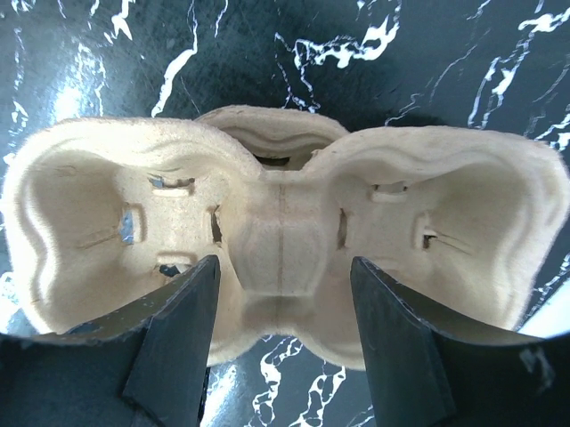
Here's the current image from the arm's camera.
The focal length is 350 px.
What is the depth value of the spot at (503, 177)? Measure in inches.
That's 5.6in.
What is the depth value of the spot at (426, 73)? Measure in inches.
That's 8.8in.
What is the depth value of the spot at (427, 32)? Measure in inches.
That's 8.4in.
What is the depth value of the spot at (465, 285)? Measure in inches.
That's 6.5in.
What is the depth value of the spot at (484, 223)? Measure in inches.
That's 6.1in.
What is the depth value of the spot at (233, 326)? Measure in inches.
That's 6.0in.
